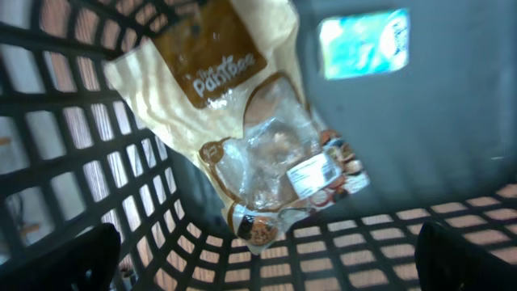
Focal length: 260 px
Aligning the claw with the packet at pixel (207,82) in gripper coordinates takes 42 mm left and 26 mm up.
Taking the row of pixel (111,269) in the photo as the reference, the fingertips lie above it.
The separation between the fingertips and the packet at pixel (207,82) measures 148 mm.
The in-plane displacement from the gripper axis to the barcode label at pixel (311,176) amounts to 51 mm right and 67 mm down.
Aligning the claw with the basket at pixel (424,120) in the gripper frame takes 171 mm right and 22 mm down.
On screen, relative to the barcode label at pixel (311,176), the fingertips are lower.
